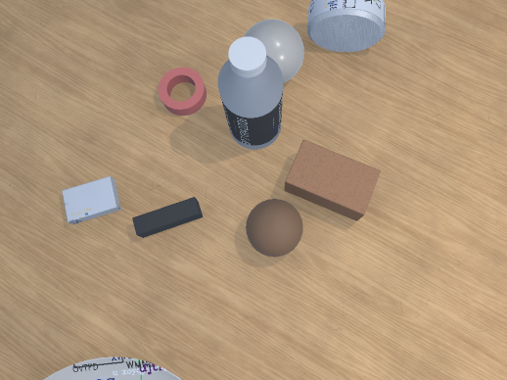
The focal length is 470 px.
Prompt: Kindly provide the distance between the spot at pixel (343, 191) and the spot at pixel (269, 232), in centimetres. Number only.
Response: 8

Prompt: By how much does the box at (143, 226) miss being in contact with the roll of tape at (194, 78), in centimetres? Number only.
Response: 10

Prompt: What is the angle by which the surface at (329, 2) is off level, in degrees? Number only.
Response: 32

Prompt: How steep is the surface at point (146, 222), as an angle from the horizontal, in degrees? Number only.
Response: 0

